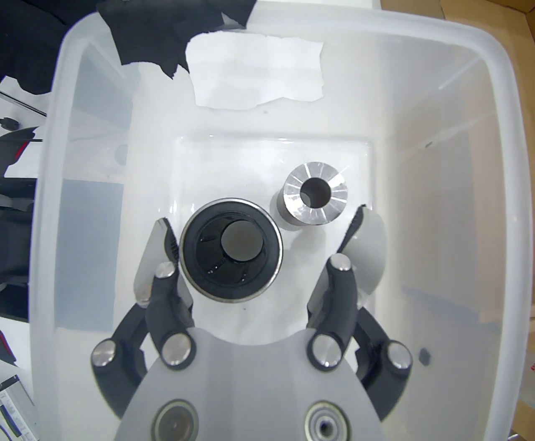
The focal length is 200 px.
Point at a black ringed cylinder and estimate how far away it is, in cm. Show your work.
Location: (208, 255)
Endpoints: (231, 198), (231, 302)
Span in the image = 302 − 198 = 104 px
True span ≈ 5.1 cm
Depth = focal length × true span / span in the image = 200 × 5.1 / 104 = 9.8 cm
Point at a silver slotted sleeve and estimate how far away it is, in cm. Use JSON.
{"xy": [293, 197], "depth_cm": 11.9}
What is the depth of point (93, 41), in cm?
8.2
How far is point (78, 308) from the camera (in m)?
0.09
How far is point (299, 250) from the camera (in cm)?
16.6
